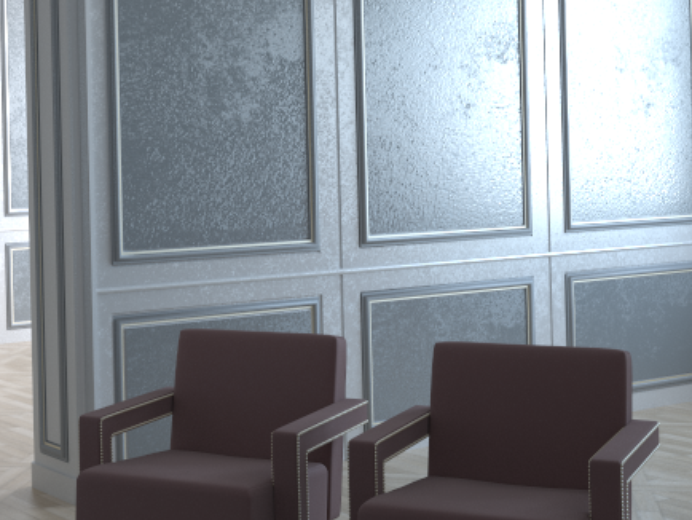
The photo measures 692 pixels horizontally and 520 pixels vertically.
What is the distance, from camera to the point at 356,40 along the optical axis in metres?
4.99

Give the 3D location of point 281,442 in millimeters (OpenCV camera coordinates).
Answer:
(-146, 404, 3194)

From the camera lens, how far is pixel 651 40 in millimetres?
5963

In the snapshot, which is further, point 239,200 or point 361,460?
point 239,200

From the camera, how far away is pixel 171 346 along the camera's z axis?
15.0 ft

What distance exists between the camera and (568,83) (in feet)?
18.6

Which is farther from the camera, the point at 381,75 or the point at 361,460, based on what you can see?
the point at 381,75

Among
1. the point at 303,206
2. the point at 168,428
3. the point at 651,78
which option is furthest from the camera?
the point at 651,78

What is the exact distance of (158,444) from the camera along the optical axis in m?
4.57

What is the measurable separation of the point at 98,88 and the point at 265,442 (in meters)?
1.38

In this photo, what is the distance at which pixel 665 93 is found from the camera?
6.03 metres

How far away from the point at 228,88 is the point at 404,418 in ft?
5.59

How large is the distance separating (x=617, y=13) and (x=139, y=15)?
88.5 inches

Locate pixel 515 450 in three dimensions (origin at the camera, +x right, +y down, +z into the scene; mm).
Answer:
(379, 429, 3334)

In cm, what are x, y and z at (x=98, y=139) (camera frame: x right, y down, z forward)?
(-77, -37, 437)

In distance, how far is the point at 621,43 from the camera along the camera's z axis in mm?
5852

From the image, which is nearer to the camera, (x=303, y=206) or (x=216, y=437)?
(x=216, y=437)

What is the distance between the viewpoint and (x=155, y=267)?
4.52 metres

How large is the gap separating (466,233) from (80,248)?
1604mm

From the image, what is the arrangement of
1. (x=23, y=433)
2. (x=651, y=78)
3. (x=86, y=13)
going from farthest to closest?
1. (x=651, y=78)
2. (x=23, y=433)
3. (x=86, y=13)

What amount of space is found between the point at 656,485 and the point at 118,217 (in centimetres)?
190

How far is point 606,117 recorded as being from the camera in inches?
229

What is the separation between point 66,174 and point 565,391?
1.81 metres
